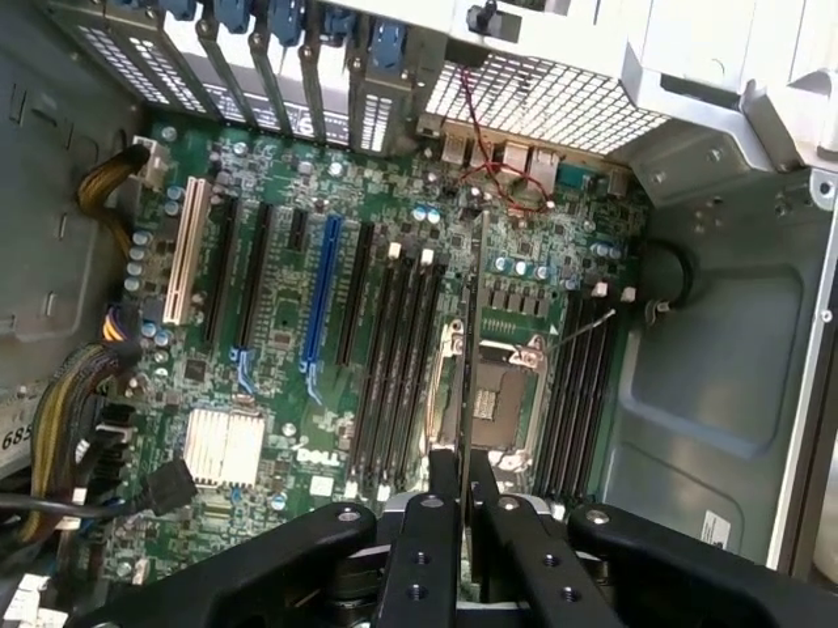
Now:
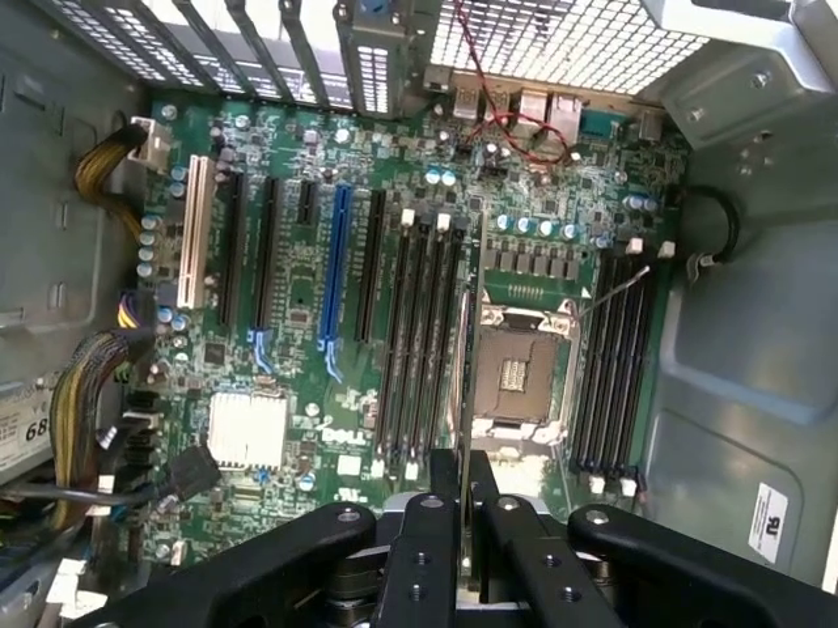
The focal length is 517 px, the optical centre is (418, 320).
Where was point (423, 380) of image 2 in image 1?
[399, 404]
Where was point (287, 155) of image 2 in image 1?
[281, 183]
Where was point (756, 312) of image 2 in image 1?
[705, 355]
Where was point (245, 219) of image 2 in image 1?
[237, 241]
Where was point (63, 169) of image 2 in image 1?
[65, 181]
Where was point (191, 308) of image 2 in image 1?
[177, 324]
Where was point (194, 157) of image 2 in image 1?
[192, 179]
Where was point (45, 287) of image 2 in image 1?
[37, 296]
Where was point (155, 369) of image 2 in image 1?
[133, 383]
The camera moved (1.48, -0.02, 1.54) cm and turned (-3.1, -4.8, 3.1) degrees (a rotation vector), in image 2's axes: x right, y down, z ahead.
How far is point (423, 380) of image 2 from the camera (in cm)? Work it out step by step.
Match in image 1: (399, 404)
Lens distortion: small
Corrected for the turn = (399, 404) rotated by (3.1, 4.8, -3.1) degrees = (446, 375)
Parallax in x = 446 - 423 = 23 px
Pixels from centre = 446 - 418 = 28 px
Depth = (focal length * move right - pixels from centre * move ahead) / parallax = (517 * 1.48 - 28 * 1.54) / 23 = (765.16 - 43.12) / 23 = 722.04 / 23 = 31.4 cm
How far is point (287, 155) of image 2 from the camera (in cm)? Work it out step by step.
Match in image 1: (281, 183)
Lens distortion: small
Corrected for the turn = (281, 183) rotated by (3.1, 4.8, -3.1) degrees = (317, 162)
Parallax in x = 317 - 287 = 30 px
Pixels from centre = 317 - 418 = -101 px
Depth = (focal length * move right - pixels from centre * move ahead) / parallax = (517 * 1.48 - (-101) * 1.54) / 30 = (765.16 - (-155.54)) / 30 = 920.7 / 30 = 30.7 cm
